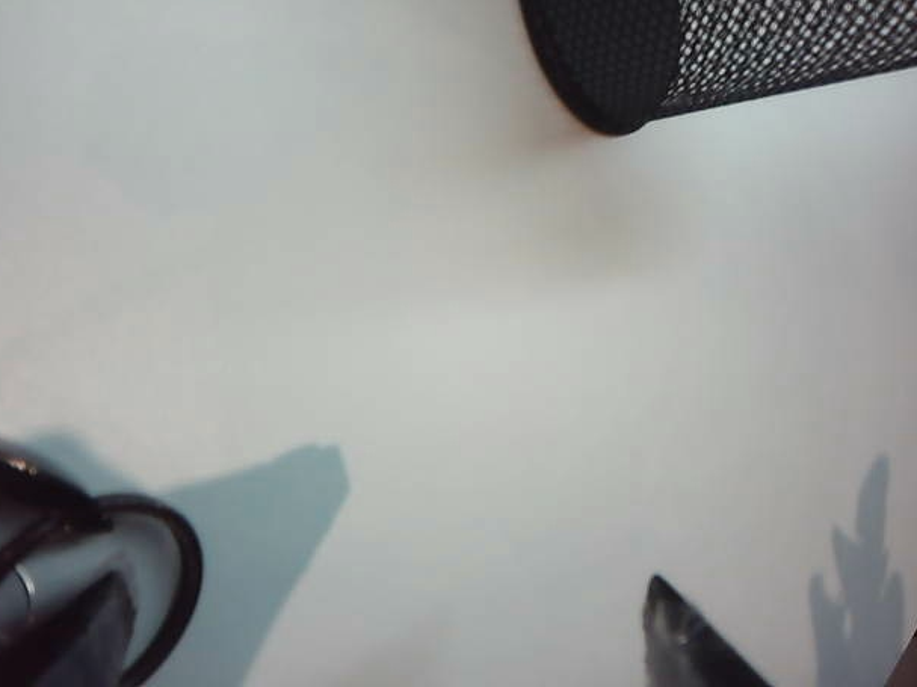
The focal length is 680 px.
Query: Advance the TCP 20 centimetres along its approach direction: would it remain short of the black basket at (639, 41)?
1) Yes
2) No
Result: 2
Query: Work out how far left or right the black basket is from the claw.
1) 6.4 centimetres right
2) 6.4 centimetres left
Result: 1
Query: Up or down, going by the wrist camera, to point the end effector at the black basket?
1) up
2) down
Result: 1
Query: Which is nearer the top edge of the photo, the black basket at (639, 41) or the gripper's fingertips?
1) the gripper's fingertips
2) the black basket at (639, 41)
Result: 2
